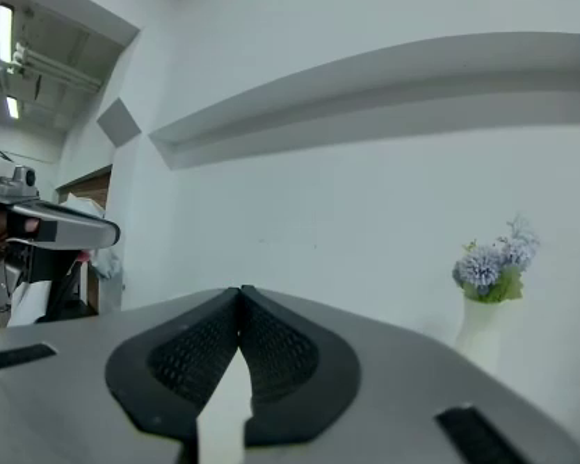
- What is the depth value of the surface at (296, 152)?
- 0.63 m or so.
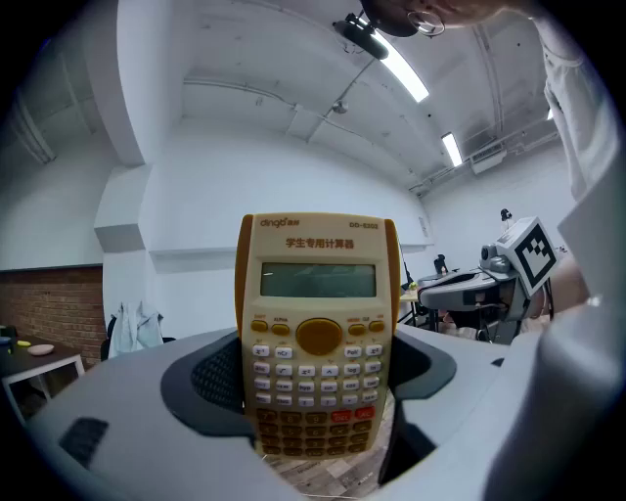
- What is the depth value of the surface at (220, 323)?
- 1.00 m or so.
